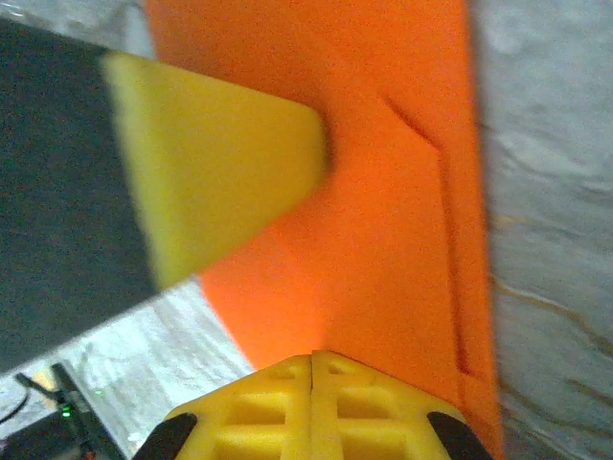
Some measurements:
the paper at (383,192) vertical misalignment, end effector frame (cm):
4.8 up
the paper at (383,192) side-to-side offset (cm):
1.3 to the right
